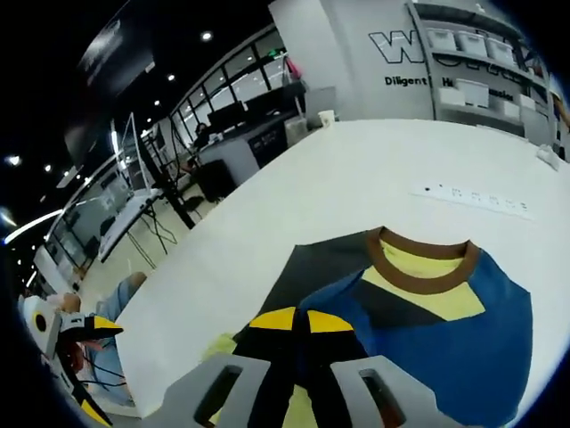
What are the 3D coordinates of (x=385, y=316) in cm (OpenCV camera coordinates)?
(8.6, 8.9, 15.1)

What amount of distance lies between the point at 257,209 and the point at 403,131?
55.3 centimetres

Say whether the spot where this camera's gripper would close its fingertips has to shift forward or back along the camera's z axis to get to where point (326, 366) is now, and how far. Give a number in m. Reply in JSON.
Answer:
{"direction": "back", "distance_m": 0.072}

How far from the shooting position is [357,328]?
5.77 inches

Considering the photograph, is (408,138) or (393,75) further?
(393,75)

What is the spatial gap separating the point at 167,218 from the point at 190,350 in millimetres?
3523

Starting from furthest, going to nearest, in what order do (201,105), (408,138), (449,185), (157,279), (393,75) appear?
(201,105)
(393,75)
(408,138)
(157,279)
(449,185)

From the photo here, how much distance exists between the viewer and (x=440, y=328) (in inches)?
4.57

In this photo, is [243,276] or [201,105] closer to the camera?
[243,276]

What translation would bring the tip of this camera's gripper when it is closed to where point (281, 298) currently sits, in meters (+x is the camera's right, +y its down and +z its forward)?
(-0.027, 0.029, 0.073)

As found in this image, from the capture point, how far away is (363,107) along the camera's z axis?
1992 mm

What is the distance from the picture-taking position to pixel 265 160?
81.27 inches

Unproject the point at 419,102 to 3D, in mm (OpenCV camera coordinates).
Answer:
(1473, -1439, 1553)

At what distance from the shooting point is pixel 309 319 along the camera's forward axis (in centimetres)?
9.4

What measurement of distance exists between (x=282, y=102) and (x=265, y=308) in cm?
269.8

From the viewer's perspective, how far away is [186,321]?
0.715ft

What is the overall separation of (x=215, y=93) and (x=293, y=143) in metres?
3.32

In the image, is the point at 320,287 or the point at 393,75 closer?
the point at 320,287

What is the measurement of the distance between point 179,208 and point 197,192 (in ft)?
9.63

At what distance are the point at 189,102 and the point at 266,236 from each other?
5.99 m

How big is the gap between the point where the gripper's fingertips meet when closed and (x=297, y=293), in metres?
0.08

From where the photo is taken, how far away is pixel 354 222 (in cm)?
27.2

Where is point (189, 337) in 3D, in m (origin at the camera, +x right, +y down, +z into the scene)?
(-0.148, 0.158, 0.195)

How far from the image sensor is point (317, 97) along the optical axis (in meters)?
1.81

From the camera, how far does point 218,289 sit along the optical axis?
253 millimetres

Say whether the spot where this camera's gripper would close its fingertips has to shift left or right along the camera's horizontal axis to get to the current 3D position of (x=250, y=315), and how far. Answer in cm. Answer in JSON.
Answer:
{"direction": "left", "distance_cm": 6.6}

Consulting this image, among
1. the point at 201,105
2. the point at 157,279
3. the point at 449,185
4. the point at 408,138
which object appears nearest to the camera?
the point at 449,185
